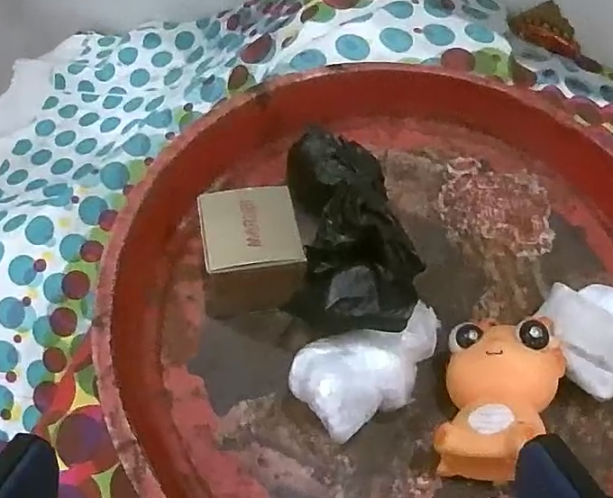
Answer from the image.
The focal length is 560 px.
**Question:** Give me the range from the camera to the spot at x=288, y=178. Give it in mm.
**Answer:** 309 millimetres

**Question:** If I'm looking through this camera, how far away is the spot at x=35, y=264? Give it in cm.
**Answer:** 39.7 centimetres

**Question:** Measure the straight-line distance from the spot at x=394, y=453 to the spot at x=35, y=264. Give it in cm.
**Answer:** 30.9 centimetres

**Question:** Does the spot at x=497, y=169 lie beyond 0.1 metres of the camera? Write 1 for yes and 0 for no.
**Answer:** 1

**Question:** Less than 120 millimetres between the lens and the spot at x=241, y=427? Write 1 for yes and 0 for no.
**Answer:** 0

